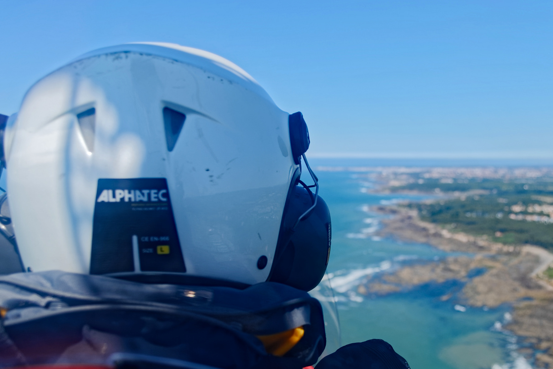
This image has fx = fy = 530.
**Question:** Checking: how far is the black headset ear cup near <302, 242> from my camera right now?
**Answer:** It's roughly 52.3 cm from the lens.

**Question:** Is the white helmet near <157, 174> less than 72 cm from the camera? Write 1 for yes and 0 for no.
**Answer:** 1

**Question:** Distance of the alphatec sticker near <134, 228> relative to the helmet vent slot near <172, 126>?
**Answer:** Around 9.0 cm.

